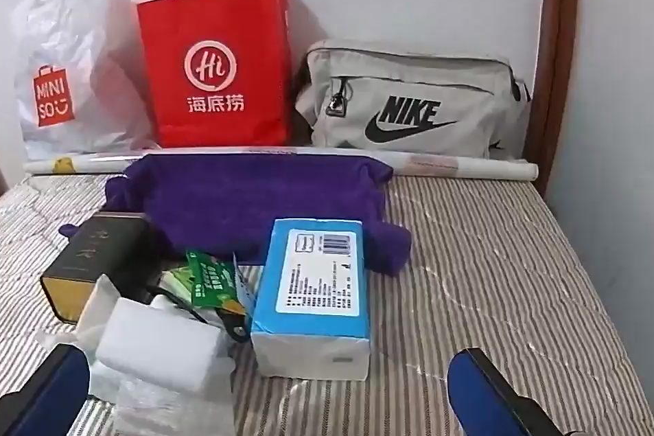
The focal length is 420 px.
the depth move for the grey Nike bag @ x=368, y=96 to reach the blue box @ x=311, y=319, relative to the camera, is closer
For the grey Nike bag @ x=368, y=96 versus the blue box @ x=311, y=319 in the camera frame, the vertical direction is up.
